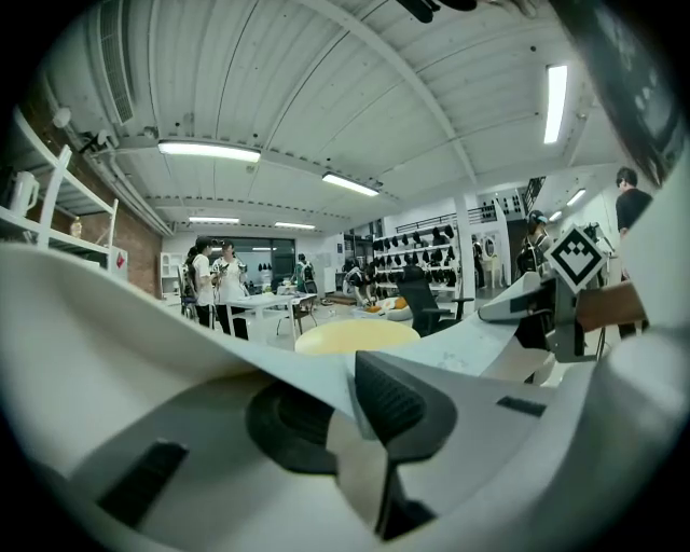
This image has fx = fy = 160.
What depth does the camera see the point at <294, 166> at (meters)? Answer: Looks like 2.15m.
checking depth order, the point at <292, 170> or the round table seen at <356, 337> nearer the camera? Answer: Looks like the round table seen at <356, 337>.
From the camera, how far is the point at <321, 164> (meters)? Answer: It's 2.42m away.
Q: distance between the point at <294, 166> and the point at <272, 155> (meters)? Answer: About 0.37m apart.
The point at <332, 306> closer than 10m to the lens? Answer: Yes.
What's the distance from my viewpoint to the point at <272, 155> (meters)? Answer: The camera is 1.92m from the point at <272, 155>.
